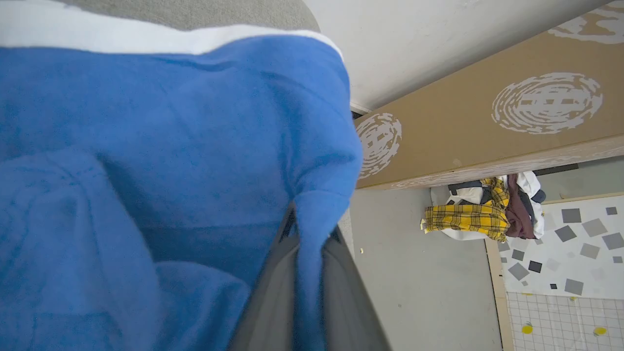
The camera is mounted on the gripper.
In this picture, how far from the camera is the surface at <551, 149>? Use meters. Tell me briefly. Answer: The surface at <551, 149> appears at a camera distance of 0.423m.
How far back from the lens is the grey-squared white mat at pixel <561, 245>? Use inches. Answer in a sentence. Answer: The camera is separated from the grey-squared white mat at pixel <561, 245> by 49.5in.
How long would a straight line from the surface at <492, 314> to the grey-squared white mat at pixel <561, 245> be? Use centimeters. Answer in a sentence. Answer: As the crow flies, the surface at <492, 314> to the grey-squared white mat at pixel <561, 245> is 55.2cm.
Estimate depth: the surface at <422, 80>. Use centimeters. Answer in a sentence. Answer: Relative to the camera, the surface at <422, 80> sits at a depth of 72.1cm.
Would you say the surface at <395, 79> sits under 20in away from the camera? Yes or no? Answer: No.
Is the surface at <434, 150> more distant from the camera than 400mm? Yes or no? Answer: Yes.
